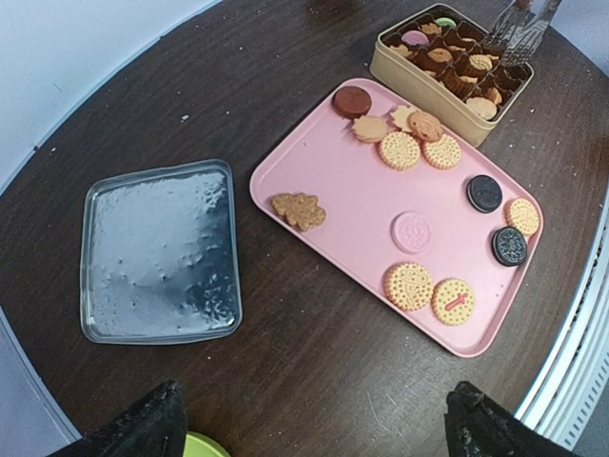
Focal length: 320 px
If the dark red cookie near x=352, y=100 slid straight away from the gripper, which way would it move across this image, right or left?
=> right
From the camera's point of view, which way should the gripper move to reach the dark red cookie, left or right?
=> right
